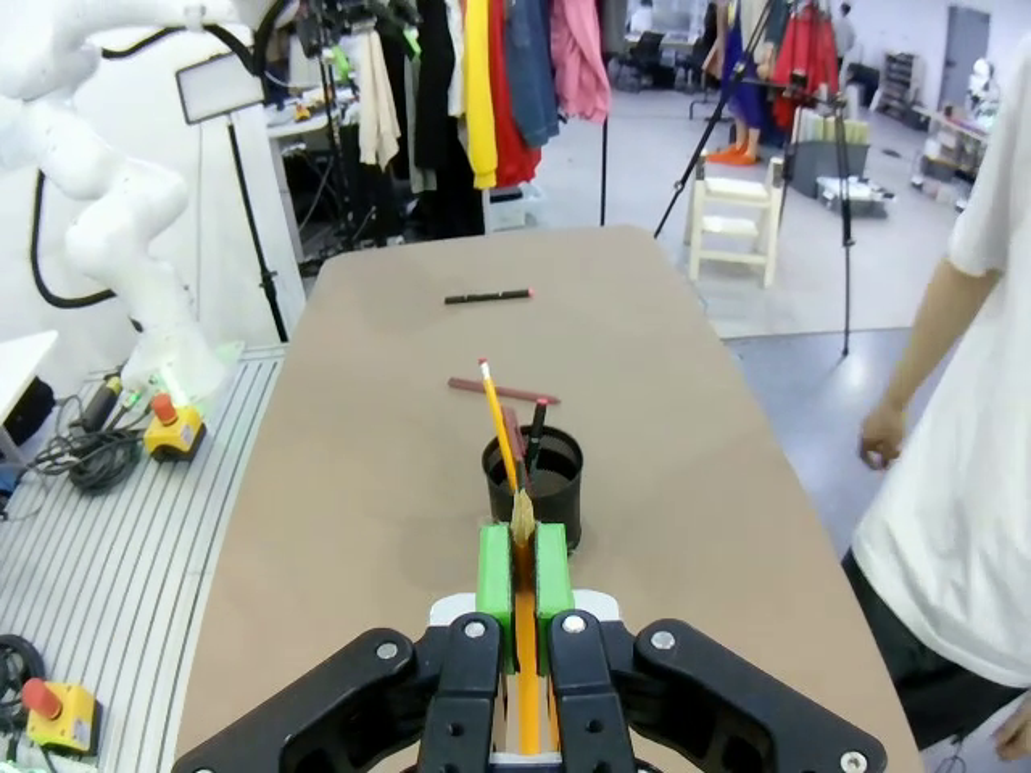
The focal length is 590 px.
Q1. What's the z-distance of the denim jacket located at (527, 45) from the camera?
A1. 65.5 inches

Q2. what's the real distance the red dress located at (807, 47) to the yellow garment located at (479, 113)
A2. 106.6 inches

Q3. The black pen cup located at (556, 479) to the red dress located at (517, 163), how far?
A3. 65.5 inches

